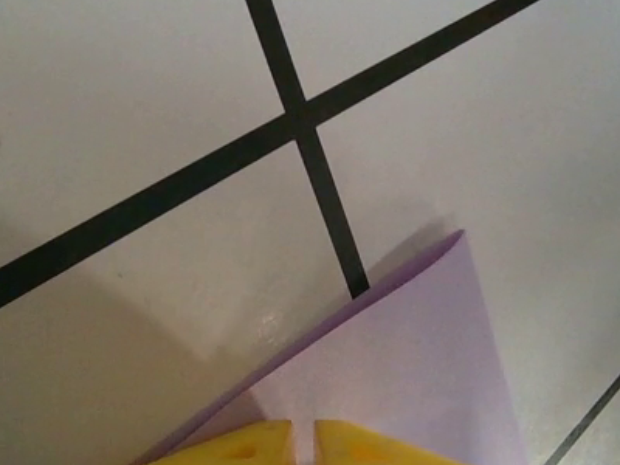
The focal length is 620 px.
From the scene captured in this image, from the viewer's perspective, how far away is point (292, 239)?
0.089 metres

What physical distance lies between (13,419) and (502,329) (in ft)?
0.298

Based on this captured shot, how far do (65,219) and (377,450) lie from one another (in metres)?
0.049

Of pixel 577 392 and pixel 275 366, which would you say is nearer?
pixel 275 366

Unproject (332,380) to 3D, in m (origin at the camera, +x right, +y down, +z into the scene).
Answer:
(0.004, 0.023, 0.098)

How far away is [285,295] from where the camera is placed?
0.295 feet

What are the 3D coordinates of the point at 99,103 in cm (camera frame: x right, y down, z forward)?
(-2.4, -1.5, 7.0)

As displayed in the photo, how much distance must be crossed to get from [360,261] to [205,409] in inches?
1.29

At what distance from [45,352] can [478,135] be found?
79mm

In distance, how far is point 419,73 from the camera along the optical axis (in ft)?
0.326

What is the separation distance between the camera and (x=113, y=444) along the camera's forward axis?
7.7 centimetres

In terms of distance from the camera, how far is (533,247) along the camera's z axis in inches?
4.96

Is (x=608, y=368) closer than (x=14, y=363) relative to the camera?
No

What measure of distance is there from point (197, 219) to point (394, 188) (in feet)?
0.116

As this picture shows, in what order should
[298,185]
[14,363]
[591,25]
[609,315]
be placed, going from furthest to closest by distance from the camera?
1. [609,315]
2. [591,25]
3. [298,185]
4. [14,363]

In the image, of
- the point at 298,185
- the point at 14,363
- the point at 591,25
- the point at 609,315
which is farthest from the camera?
the point at 609,315

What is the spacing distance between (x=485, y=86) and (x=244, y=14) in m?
0.050

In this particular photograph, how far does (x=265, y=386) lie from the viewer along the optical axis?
0.090 m

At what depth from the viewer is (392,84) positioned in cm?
9.6

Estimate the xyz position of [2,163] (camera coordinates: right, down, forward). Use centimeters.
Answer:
(-3.3, -0.7, 6.4)

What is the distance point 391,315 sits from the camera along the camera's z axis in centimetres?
10.4

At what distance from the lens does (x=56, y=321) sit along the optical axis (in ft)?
0.231
